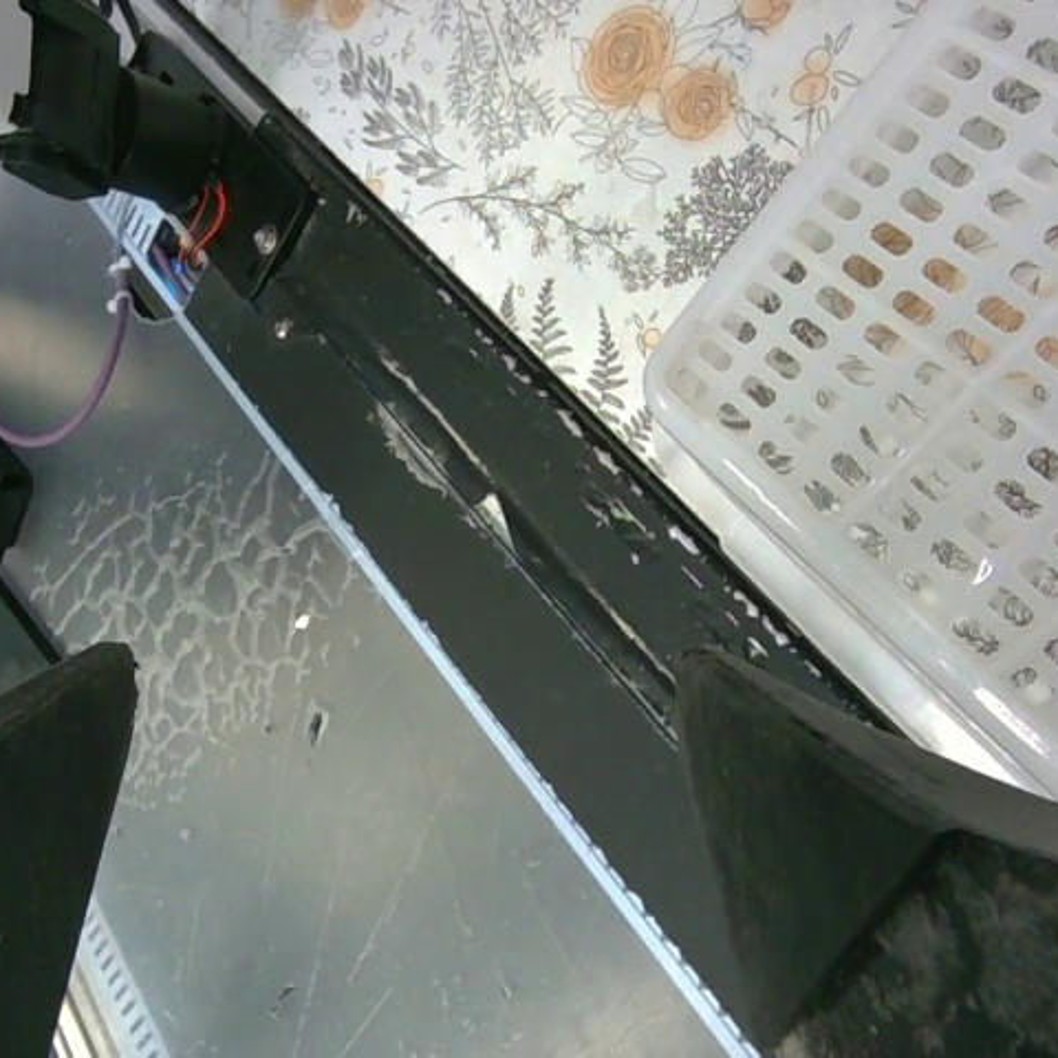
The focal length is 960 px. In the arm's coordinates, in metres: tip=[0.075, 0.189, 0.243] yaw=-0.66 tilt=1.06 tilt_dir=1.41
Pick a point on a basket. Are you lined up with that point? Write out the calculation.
Basket: at (992, 364)
Spot straight below the gripper: (857, 586)
Offset right in the image ≈ 0.058 m
Offset up in the image ≈ 0.058 m
Image right, in the arm's axes = (cos(yaw), sin(yaw)) = (cos(-0.66), sin(-0.66)) = (0.790, -0.613)
Image up, in the arm's axes = (-sin(yaw), cos(yaw)) = (0.613, 0.790)
Move = offset right × image right + offset up × image up = 0.058 × (0.790, -0.613) + 0.058 × (0.613, 0.790) = (0.081, 0.010) m
Target = tip + move = (0.075, 0.189) + (0.081, 0.010) = (0.156, 0.199) m
Distance to move = √(0.081² + 0.010²) = 0.082 m
Lined up (within 0.02 m)? 0.082 ≥ 0.02, so no
